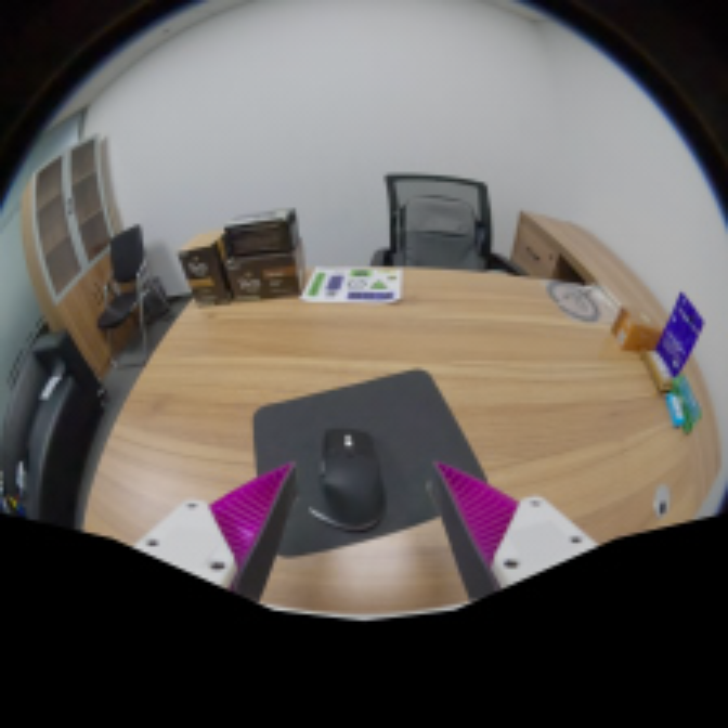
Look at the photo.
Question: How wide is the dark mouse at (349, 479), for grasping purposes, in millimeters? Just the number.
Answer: 58

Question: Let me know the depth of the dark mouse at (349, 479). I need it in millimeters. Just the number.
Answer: 263

